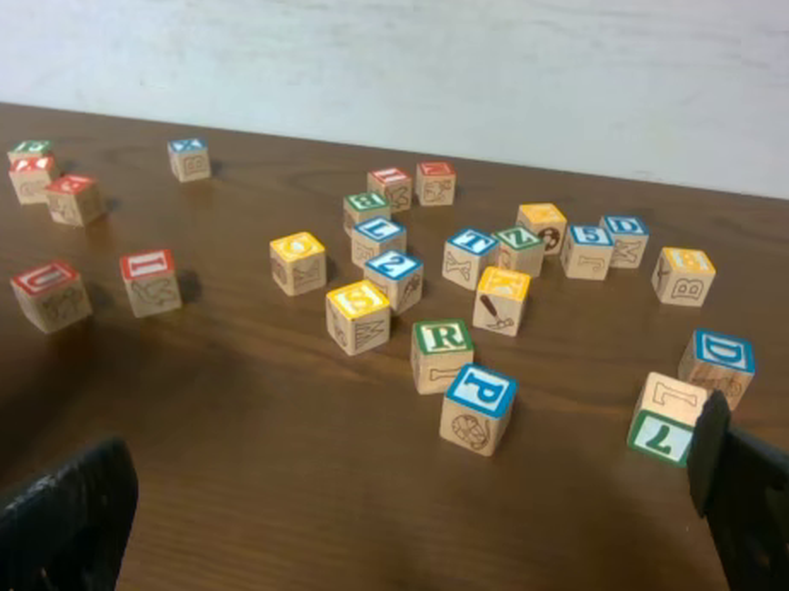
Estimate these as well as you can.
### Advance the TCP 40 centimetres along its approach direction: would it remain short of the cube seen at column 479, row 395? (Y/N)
N.

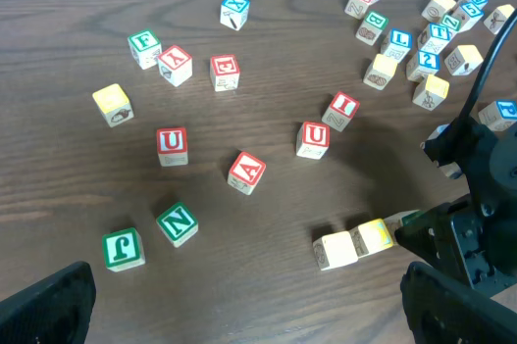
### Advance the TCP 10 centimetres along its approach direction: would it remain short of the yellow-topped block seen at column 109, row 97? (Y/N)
Y.

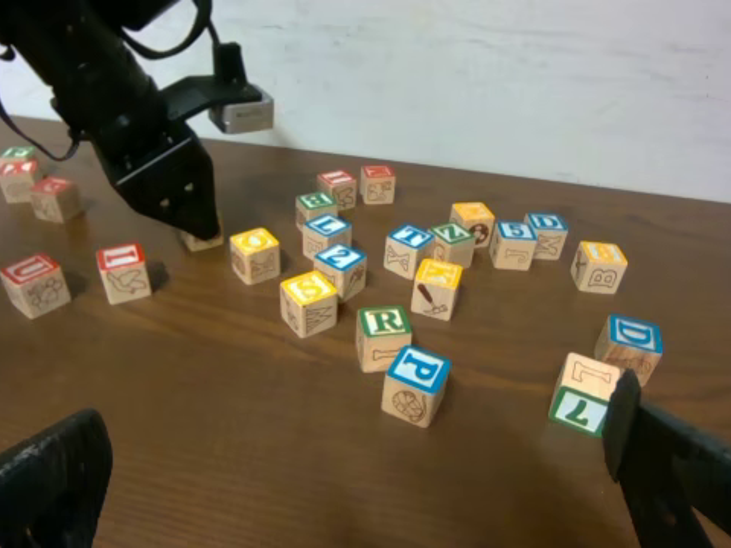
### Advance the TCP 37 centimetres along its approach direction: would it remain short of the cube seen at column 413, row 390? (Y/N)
N.

